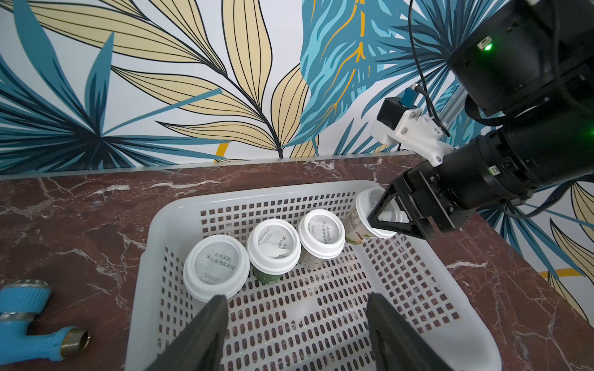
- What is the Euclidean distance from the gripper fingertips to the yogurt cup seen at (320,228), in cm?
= 22.3
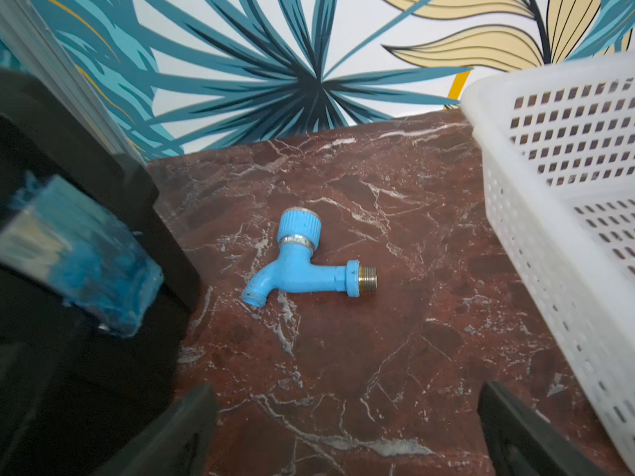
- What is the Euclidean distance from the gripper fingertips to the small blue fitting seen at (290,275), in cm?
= 13.5
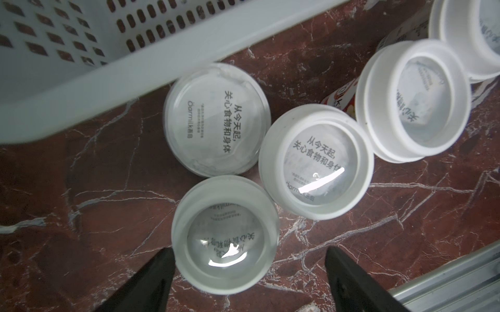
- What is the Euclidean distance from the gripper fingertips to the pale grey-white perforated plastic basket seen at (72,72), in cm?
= 15.2
